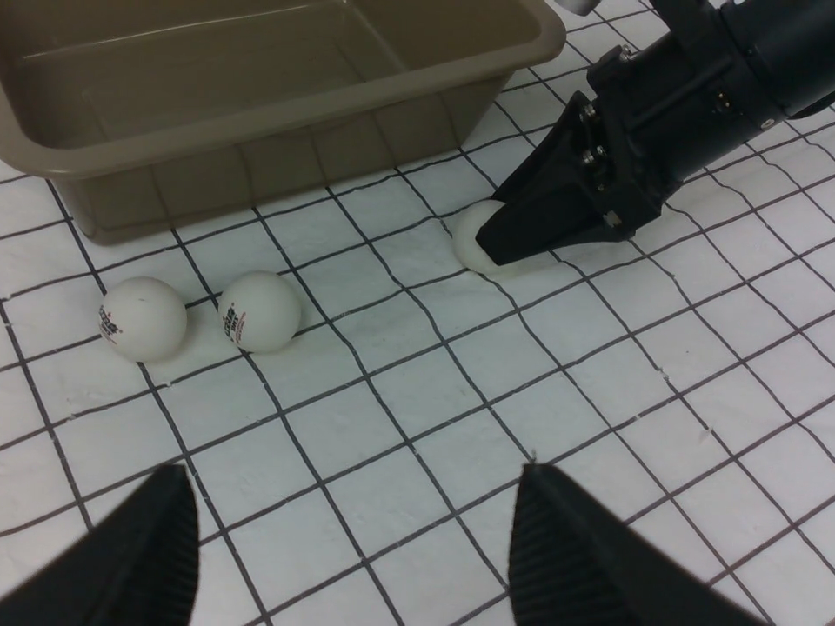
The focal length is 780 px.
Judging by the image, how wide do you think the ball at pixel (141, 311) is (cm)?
3.9 centimeters
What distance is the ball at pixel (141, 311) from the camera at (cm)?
35.7 centimeters
